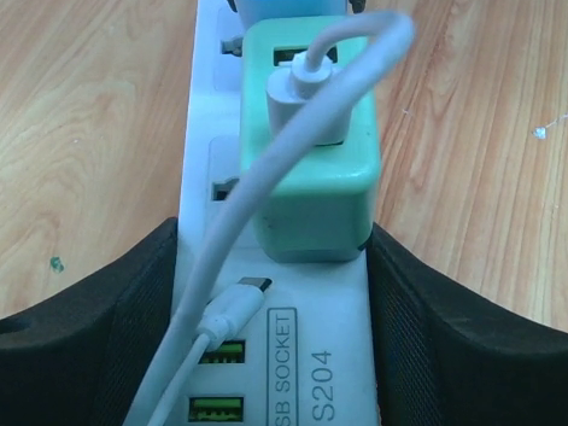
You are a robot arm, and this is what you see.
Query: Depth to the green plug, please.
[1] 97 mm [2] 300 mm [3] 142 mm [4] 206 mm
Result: [1] 97 mm
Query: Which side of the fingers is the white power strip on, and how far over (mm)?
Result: 7 mm right
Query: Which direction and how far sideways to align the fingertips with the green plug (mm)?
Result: 8 mm right
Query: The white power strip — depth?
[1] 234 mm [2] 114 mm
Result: [2] 114 mm
